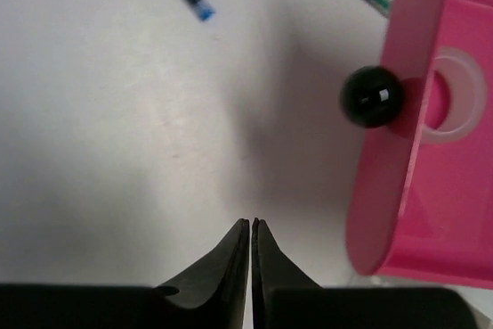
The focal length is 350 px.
Could you tell me whether the black knob at pixel [373, 93] would fit into a gap 2.4 inches wide? (Y/N)
Answer:
Y
What distance separates the black knob at pixel [373, 93] from the camera in inches?
Answer:
~6.5 inches
The black knob at pixel [373, 93] is how far from the blue pen at pixel [200, 4] in inches?
Answer:
~5.8 inches
